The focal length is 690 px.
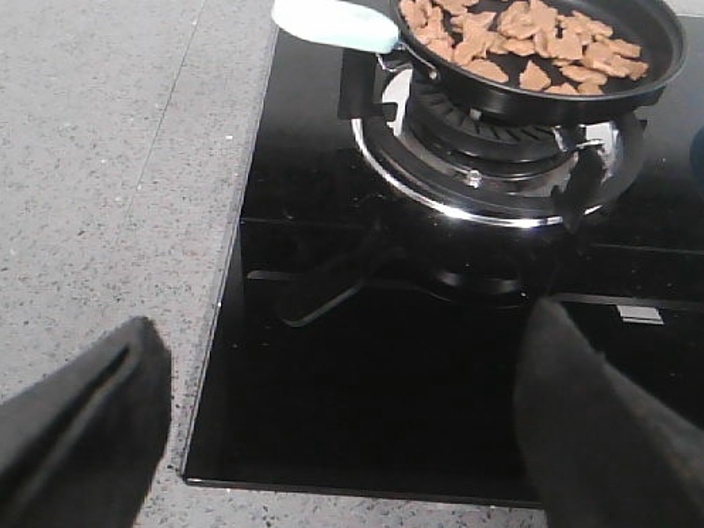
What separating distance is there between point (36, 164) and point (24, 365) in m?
0.137

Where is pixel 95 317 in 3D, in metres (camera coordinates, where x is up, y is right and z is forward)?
(-0.026, -0.123, 0.339)

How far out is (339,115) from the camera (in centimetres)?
41.5

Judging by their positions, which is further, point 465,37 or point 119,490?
point 465,37

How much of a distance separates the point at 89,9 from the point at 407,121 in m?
0.270

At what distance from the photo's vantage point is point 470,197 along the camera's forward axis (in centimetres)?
38.1

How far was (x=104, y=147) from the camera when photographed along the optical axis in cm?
41.7

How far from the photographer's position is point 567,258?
0.379m

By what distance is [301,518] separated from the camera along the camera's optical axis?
285mm

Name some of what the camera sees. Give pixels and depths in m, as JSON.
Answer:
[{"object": "frying pan", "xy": [537, 29], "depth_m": 0.387}]

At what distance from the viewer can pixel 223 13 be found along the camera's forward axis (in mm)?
522

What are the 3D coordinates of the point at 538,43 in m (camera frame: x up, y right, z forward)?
(0.124, 0.105, 0.382)

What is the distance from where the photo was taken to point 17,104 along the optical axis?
438 mm

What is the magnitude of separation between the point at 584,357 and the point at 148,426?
63 millimetres

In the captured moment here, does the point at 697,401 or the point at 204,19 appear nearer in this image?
the point at 697,401

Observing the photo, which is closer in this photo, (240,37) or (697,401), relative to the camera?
(697,401)

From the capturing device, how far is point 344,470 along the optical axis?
0.297 meters

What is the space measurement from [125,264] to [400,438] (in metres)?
0.166
